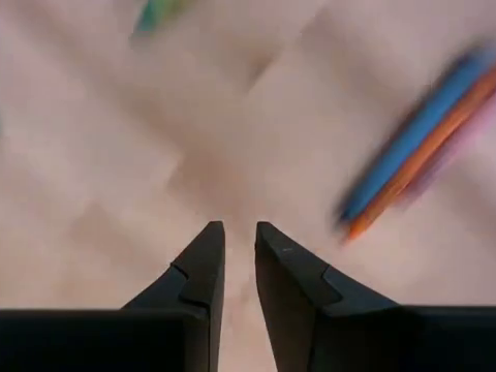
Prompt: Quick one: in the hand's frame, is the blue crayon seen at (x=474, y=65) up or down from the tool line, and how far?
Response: Up by 5.3 cm.

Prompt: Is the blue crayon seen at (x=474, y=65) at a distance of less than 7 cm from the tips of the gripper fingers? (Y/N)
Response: N.

